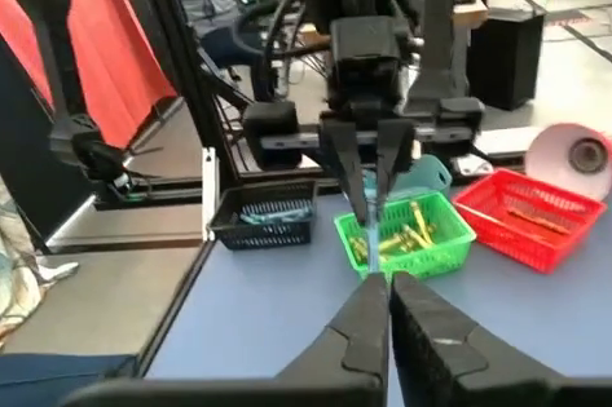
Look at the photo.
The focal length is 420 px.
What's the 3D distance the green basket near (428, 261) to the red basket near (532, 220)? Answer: 182 mm
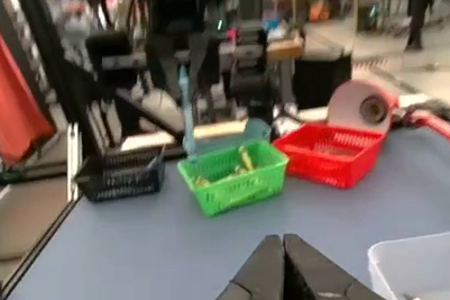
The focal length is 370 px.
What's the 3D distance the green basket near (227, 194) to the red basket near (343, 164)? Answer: 173 mm
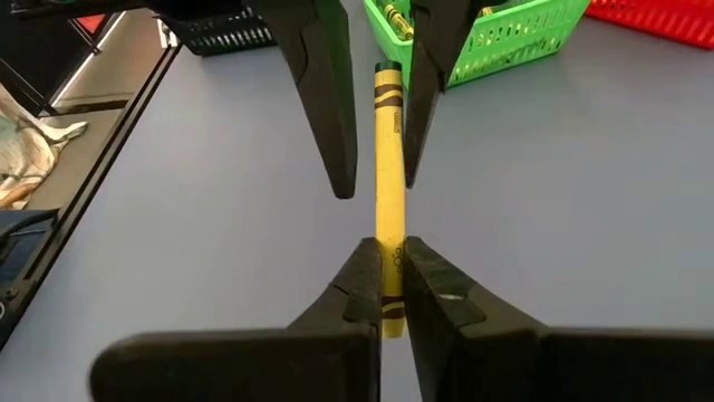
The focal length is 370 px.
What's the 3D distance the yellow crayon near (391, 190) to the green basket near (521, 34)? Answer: 213 mm
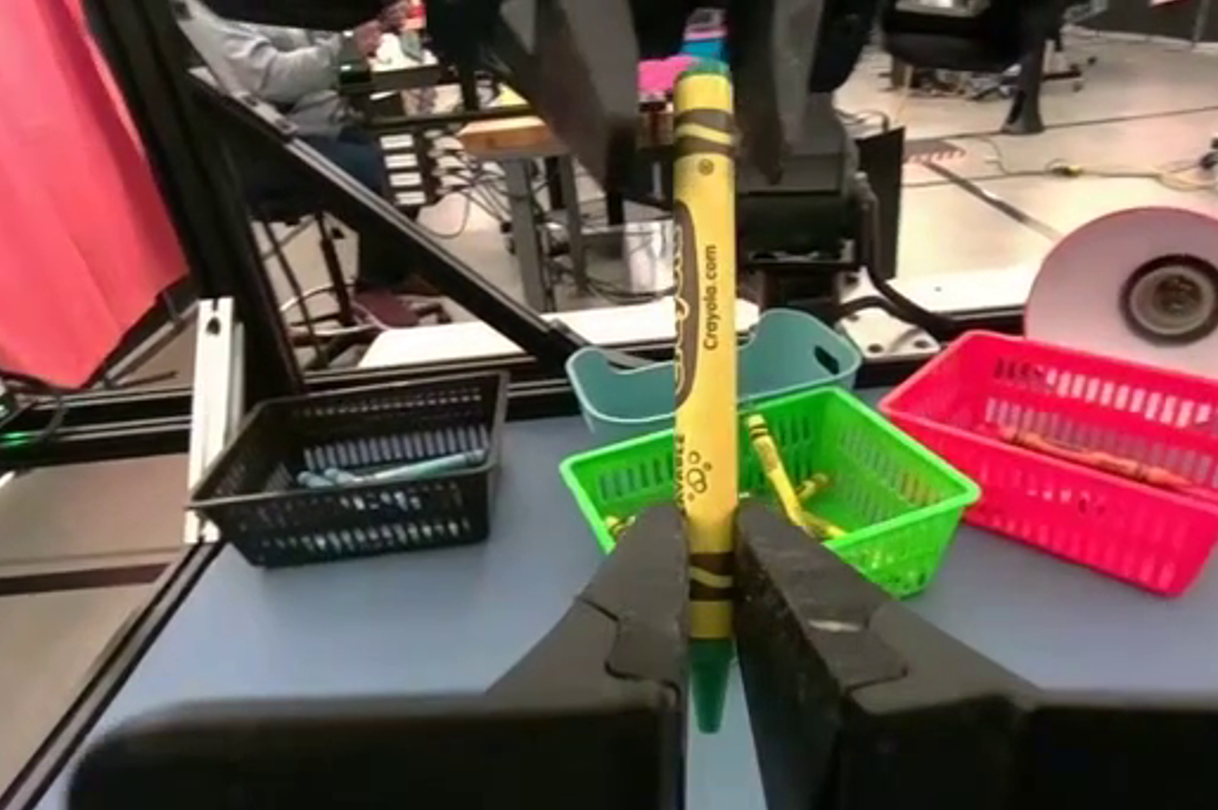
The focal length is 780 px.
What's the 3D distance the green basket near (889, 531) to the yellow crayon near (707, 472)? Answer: 221 mm
